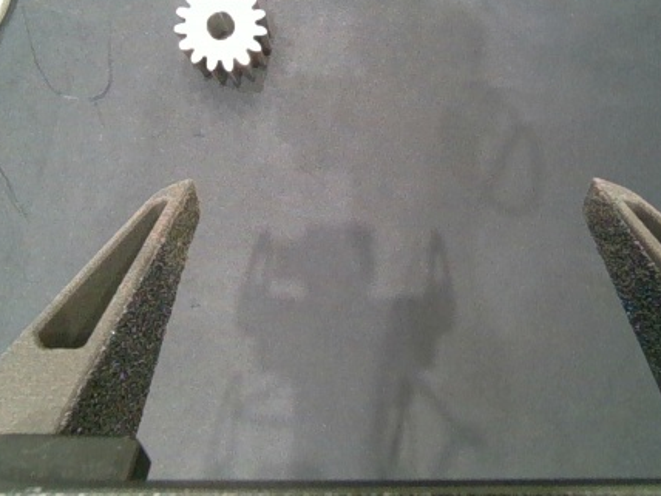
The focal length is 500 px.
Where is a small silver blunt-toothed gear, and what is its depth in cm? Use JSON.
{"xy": [223, 31], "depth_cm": 29.2}
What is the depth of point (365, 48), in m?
0.31
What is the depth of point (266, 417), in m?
0.30
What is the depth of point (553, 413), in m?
0.31
